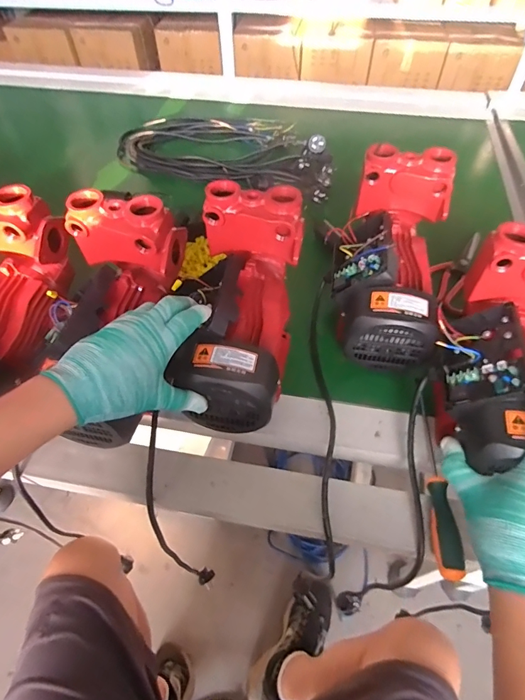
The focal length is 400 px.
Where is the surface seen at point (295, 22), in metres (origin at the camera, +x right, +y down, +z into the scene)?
(0.185, -1.833, 2.236)

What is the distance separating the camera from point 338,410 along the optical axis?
52.5cm

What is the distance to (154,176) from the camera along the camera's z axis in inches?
33.64

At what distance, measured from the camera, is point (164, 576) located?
1.071 meters

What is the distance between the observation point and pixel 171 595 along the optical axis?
1.043m

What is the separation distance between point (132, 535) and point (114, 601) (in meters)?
0.579

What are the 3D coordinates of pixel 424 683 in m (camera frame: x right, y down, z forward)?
(0.216, 0.444, 0.531)

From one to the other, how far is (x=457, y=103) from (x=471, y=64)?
1.656 meters

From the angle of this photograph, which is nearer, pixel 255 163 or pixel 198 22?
pixel 255 163

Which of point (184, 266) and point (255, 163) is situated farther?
point (255, 163)

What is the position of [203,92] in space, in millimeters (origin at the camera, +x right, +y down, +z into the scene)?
(-159, -690, 1067)

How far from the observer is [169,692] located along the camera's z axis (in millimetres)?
769

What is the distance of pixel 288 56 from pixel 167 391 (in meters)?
2.594

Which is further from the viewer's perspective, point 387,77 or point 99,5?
point 387,77

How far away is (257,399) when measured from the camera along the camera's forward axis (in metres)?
0.432

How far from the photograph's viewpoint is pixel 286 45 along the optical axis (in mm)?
2282

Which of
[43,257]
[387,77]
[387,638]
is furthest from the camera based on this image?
[387,77]

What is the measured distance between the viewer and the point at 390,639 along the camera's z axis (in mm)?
597

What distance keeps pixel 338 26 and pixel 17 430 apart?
2735 mm

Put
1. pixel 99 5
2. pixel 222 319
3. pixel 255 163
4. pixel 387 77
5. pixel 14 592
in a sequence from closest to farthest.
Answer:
pixel 222 319
pixel 255 163
pixel 14 592
pixel 99 5
pixel 387 77

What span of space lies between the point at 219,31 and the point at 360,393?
8.242 ft

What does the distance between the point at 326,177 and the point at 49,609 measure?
84.2cm

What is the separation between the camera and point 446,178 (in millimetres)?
514
